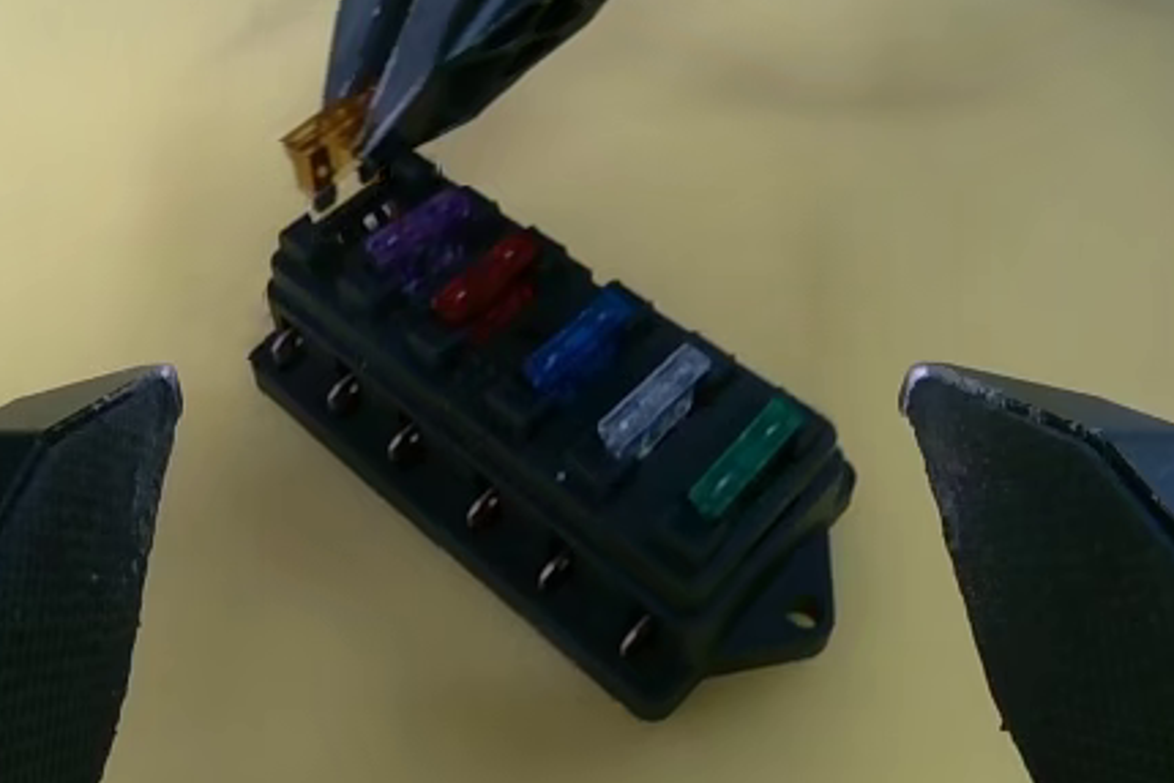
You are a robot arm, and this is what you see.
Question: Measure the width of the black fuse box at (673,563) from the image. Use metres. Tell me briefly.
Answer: The black fuse box at (673,563) is approximately 0.048 m in width.

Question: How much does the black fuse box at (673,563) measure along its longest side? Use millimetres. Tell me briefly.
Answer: The longest visible dimension of the black fuse box at (673,563) is 101 mm.

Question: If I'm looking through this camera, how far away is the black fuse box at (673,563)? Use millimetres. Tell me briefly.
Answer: The z-distance from the camera to the black fuse box at (673,563) is 143 mm.

